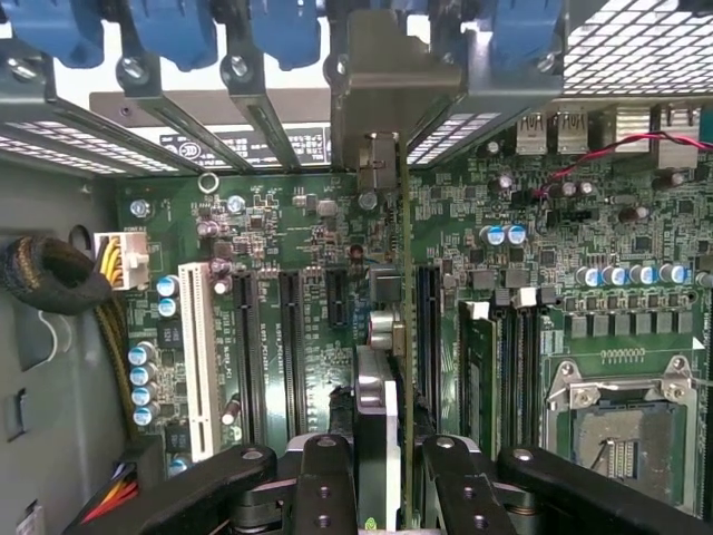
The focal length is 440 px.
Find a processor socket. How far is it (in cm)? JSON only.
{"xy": [624, 428], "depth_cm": 20.8}
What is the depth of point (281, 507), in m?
0.094
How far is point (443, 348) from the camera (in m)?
0.202
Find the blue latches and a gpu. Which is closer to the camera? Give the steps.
Blue latches: at (179, 27), depth: about 7.2 cm
Gpu: at (381, 428), depth: about 11.6 cm
Depths: 7.2 < 11.6
Closer: blue latches
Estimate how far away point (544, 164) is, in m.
0.196
